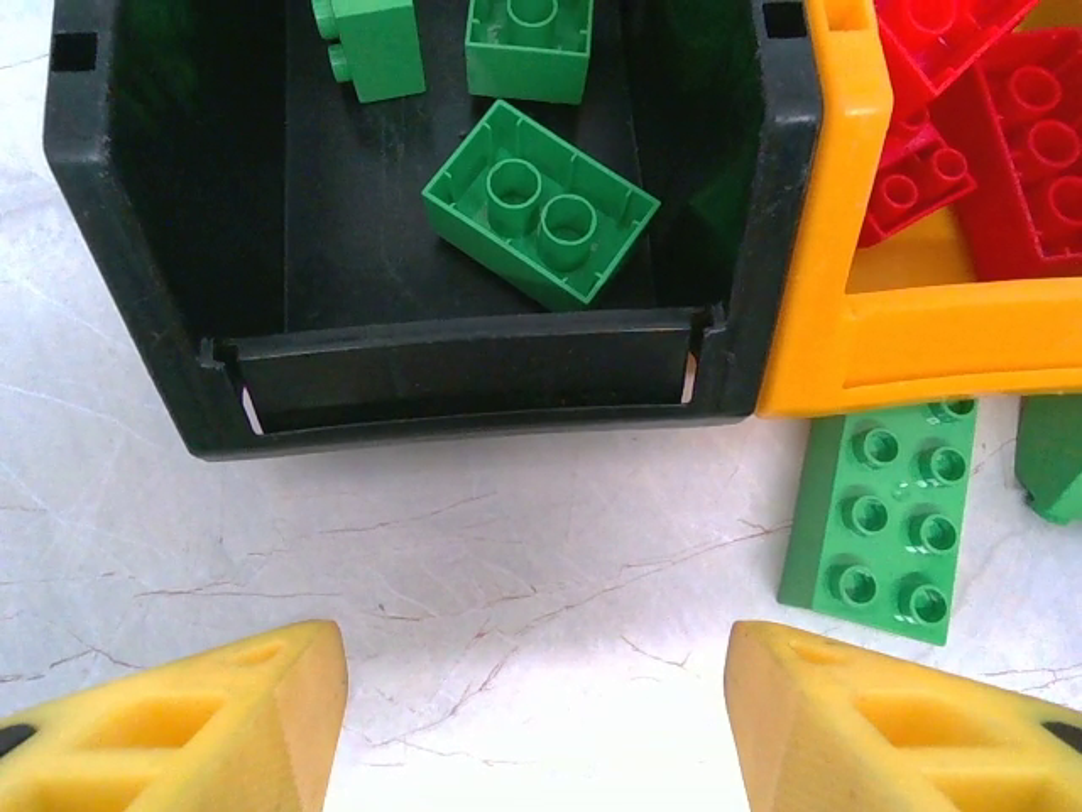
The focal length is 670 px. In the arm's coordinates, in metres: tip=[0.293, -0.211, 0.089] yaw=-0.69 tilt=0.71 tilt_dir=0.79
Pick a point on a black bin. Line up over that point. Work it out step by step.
Black bin: pixel (474, 364)
Where the gripper would land: (512, 624)
Offset right in the image ≈ -0.010 m
Offset up in the image ≈ 0.053 m
Image right, in the arm's axes = (cos(yaw), sin(yaw)) = (cos(-0.69), sin(-0.69)) = (0.771, -0.637)
Image up, in the arm's axes = (-sin(yaw), cos(yaw)) = (0.637, 0.771)
Move = offset right × image right + offset up × image up = -0.010 × (0.771, -0.637) + 0.053 × (0.637, 0.771) = (0.026, 0.047) m
Target = tip + move = (0.293, -0.211) + (0.026, 0.047) = (0.319, -0.164) m
Distance to move = √(0.026² + 0.047²) = 0.054 m
Lined up to begin with (within 0.02 m)? 0.054 ≥ 0.02, so no
